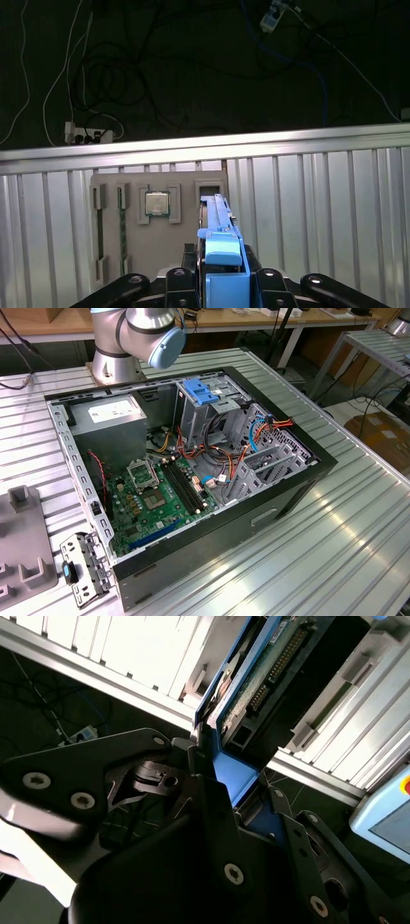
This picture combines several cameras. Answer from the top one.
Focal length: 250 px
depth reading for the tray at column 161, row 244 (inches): 15.2
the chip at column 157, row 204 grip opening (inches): 1.4
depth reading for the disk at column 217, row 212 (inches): 7.3
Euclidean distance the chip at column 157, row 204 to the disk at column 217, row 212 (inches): 8.1
